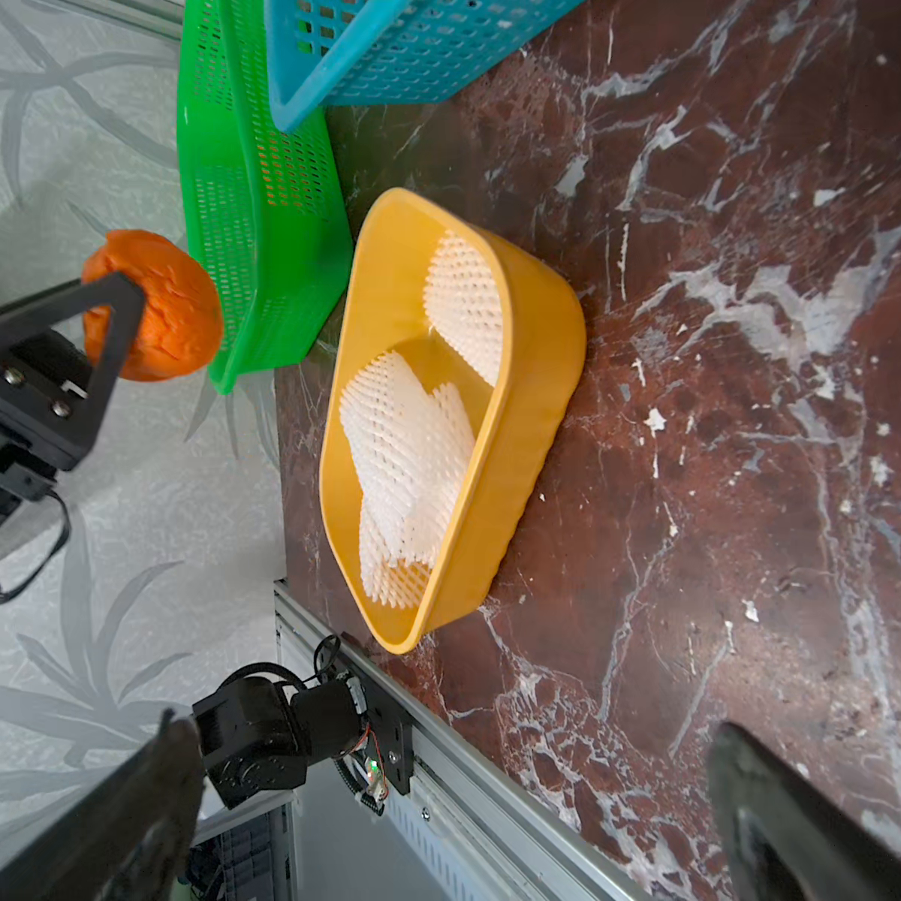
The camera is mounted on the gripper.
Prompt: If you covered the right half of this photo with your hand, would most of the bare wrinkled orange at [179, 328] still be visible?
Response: yes

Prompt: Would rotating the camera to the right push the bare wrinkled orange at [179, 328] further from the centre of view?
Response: yes

